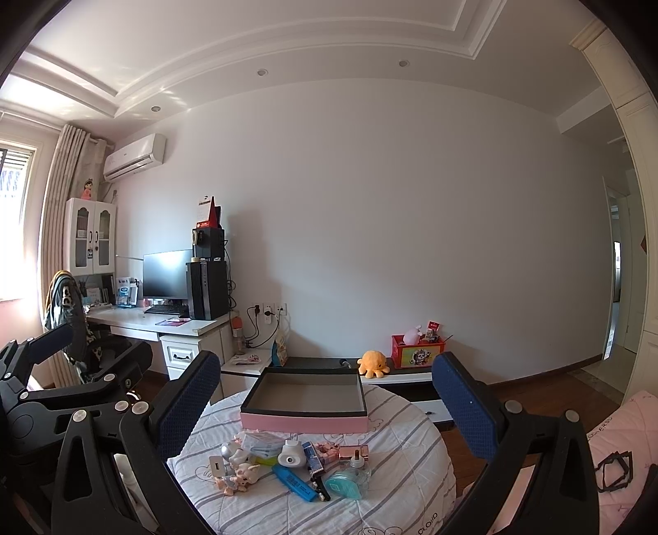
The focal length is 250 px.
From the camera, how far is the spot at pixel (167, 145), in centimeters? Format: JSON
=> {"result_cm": 177.2}
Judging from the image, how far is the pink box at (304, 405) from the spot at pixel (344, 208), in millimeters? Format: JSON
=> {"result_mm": 1360}
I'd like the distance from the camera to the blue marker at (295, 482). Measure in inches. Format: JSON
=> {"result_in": 12.4}
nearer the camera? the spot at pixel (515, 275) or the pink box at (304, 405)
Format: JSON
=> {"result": "pink box at (304, 405)"}
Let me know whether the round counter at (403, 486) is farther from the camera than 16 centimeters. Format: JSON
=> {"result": true}
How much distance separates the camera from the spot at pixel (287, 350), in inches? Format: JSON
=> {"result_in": 68.5}
